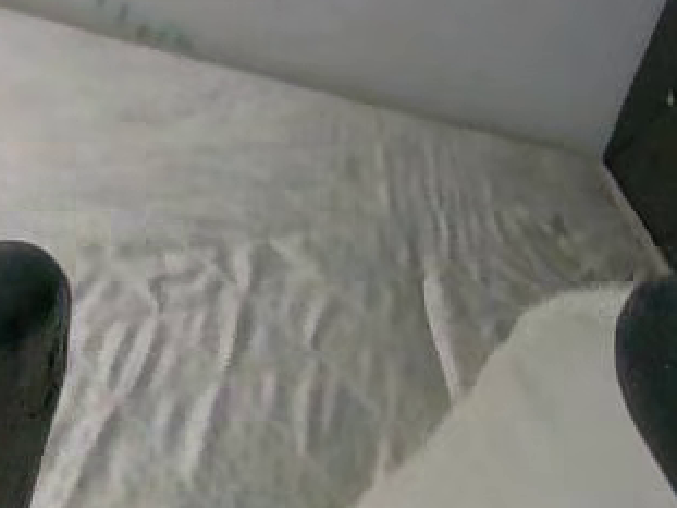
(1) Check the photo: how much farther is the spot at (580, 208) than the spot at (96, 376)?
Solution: 532 millimeters
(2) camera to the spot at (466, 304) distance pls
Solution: 880 millimeters
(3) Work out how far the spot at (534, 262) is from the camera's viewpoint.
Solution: 994 millimeters
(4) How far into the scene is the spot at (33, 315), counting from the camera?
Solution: 88 millimeters
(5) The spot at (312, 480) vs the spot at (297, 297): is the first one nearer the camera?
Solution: yes
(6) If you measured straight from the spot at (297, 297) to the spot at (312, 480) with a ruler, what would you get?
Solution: 235 millimeters
